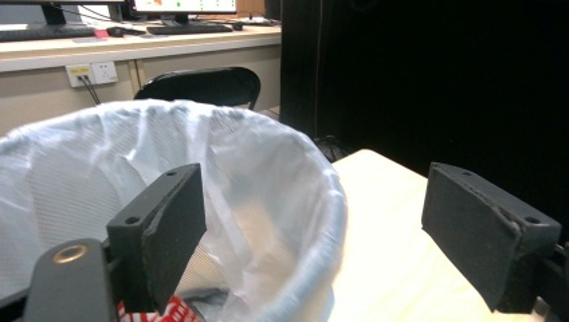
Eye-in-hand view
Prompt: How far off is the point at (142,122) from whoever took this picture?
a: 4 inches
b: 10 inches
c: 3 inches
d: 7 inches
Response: b

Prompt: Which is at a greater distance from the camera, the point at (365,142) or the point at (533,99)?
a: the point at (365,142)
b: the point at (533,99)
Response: a

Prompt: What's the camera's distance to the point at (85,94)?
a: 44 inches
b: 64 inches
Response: a

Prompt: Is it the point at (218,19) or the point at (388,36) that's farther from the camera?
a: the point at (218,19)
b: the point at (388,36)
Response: a

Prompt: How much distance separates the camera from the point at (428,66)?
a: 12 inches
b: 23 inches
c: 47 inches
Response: c

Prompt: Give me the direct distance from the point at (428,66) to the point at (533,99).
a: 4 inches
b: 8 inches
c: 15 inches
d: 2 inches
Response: c

